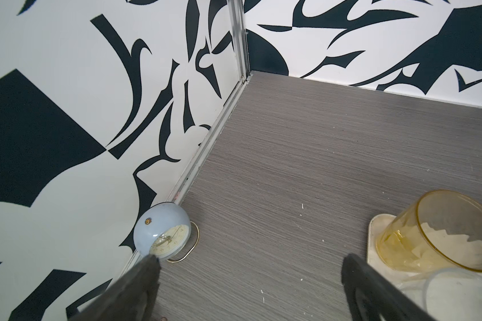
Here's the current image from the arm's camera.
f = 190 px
* **lateral correction for the pale blue alarm clock at pixel <163, 225>:** left
* **distance camera to the pale blue alarm clock at pixel <163, 225> (inches):** 11.6
